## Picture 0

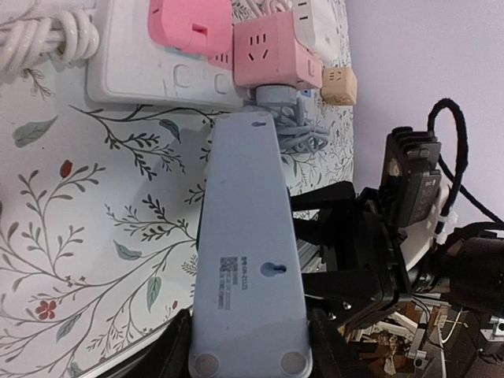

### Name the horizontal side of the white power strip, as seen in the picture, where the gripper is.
Right.

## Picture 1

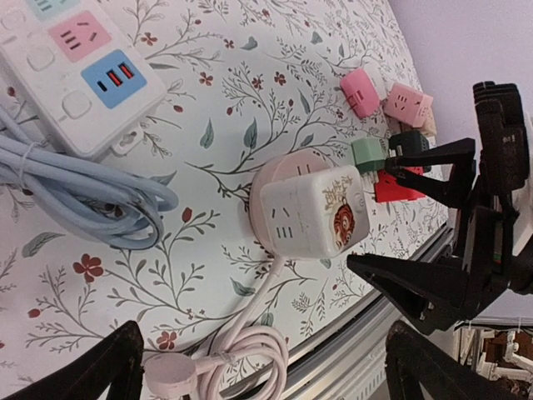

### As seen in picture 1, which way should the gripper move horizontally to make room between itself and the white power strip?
Right.

